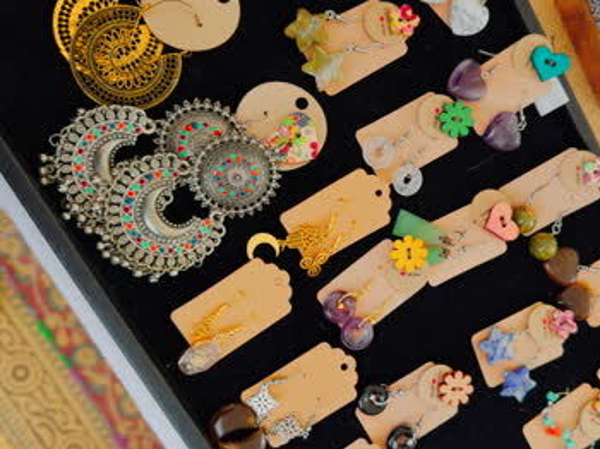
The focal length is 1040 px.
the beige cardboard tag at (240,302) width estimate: 1.3 inches
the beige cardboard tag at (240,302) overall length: 2.4 inches
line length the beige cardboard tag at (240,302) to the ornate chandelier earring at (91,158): 4.0 inches
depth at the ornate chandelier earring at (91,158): 19.1 inches
